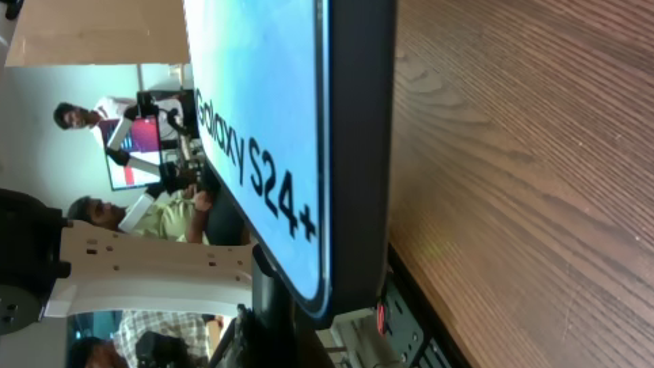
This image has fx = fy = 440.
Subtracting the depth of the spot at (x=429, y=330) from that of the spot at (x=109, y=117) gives 190 centimetres.
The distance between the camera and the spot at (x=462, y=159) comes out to 40 centimetres.
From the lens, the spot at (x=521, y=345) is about 36 centimetres away.
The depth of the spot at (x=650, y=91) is 25 centimetres.
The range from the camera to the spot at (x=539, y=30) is 31 centimetres.
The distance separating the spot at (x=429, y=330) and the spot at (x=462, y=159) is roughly 17 centimetres.
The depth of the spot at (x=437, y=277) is 45 centimetres.
